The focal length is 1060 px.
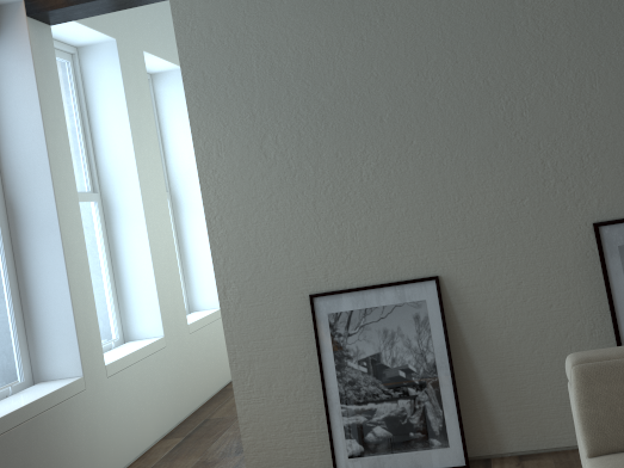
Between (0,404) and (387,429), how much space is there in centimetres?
208

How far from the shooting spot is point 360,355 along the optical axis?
5724 millimetres

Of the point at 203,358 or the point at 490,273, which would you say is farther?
the point at 203,358

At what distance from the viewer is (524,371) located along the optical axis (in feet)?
18.7

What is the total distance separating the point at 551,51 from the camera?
5.60m

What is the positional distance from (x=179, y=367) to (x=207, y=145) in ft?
9.70

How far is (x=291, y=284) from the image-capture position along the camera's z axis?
19.1ft

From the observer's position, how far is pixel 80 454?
6.10 metres

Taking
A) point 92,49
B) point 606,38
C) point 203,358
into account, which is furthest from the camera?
point 203,358

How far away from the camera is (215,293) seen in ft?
33.0

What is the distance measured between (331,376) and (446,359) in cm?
62

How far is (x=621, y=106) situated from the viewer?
219 inches

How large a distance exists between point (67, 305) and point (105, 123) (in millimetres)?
2174

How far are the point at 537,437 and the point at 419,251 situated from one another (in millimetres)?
1136

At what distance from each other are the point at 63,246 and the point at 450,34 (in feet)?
8.51

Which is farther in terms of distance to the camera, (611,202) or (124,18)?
(124,18)

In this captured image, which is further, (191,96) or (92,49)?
(92,49)

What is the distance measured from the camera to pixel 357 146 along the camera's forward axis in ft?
18.9

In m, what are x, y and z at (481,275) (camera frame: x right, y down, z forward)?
(0.89, 0.21, 5.69)

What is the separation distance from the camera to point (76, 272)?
6471mm

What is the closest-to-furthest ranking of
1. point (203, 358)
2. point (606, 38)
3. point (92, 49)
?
point (606, 38)
point (92, 49)
point (203, 358)

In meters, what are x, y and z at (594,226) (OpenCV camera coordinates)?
(1.44, -0.04, 5.58)

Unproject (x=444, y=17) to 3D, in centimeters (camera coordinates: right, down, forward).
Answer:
(70, -115, 566)
